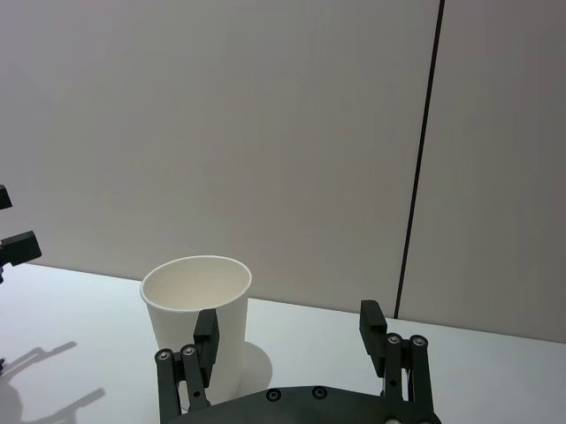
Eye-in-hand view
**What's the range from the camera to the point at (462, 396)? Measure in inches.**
About 12.7 in

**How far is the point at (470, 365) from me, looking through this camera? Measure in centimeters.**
About 35.4 cm

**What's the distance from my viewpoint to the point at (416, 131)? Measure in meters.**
About 0.345 m

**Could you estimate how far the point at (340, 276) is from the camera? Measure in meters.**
About 0.425 m

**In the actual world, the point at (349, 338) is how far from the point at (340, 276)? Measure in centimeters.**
About 7.3 cm

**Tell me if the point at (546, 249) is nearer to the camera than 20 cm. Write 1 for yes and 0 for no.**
0

